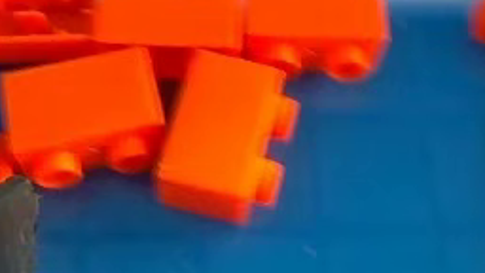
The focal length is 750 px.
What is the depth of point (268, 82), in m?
0.154
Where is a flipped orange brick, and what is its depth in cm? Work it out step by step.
Location: (215, 171)
Endpoints: (207, 215), (249, 62)
Size in pixels = √((249 − 207)² + (215 − 62)²) = 159 px
Physical size ≈ 3.3 cm
Depth = focal length × physical size ÷ size in pixels = 750 × 3.3 ÷ 159 = 15.6 cm
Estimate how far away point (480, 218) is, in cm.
15.8
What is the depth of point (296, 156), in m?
0.162
